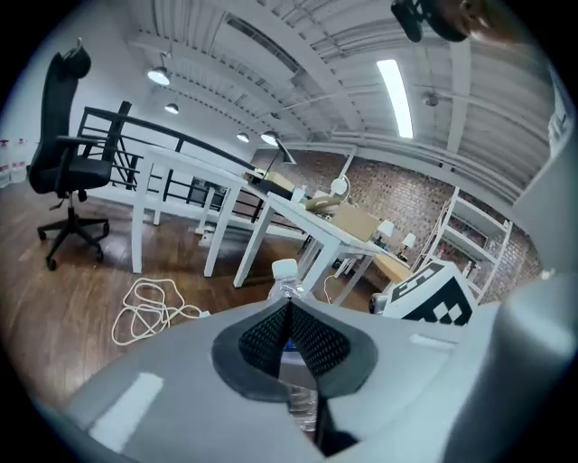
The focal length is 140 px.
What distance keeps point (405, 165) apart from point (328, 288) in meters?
2.638

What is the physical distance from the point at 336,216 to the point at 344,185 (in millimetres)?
507

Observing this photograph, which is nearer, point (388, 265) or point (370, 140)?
point (388, 265)

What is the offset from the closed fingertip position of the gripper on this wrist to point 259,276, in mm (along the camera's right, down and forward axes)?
(-267, 374, 1145)

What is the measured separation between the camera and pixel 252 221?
228.9 cm

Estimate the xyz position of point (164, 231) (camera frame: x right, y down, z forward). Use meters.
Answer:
(-1.194, 0.002, 1.071)

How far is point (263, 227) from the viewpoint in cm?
87.0

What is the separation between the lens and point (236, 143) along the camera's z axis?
190.58 inches

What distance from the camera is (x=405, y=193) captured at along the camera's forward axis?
1943 millimetres

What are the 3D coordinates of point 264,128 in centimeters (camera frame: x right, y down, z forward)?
(-89.9, -411.5, 463.6)

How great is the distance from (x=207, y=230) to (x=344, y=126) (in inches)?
140.47

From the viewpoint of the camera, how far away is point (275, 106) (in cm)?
265.9

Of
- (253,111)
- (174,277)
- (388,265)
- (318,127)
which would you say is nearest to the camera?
(388,265)

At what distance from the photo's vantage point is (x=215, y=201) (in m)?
2.026

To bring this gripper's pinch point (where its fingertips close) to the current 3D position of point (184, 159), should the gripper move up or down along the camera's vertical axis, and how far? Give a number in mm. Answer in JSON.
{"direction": "up", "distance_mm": 411}

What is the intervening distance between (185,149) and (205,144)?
10.325 ft

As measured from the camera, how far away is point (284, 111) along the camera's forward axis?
285.2 cm

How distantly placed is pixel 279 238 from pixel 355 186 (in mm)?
1950

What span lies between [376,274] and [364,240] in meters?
2.063

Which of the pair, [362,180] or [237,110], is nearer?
[362,180]

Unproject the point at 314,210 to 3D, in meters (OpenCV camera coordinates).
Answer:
(0.176, -0.136, 0.838)

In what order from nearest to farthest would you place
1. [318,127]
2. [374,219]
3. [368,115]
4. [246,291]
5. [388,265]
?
[388,265] → [374,219] → [246,291] → [368,115] → [318,127]

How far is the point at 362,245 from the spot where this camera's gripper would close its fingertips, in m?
0.540

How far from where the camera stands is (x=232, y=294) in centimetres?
90.4

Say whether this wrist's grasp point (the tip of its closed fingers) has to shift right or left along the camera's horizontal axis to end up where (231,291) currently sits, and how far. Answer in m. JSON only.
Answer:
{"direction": "left", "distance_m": 0.415}

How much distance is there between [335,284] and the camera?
1793mm

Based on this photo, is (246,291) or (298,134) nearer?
(246,291)
